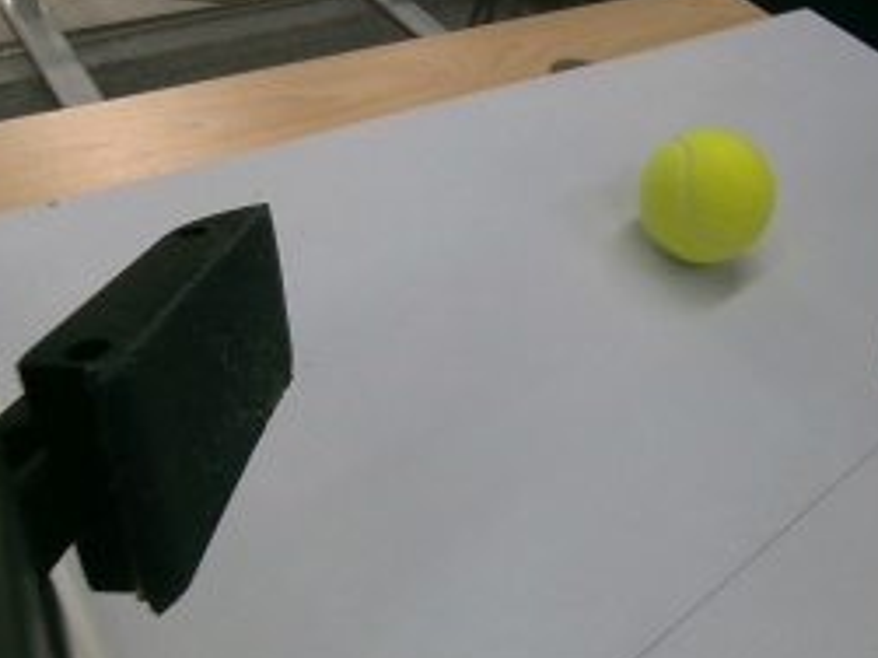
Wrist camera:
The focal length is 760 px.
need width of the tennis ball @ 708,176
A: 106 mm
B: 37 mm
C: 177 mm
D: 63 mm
D
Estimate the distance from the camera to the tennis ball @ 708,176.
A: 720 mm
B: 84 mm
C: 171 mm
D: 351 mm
D
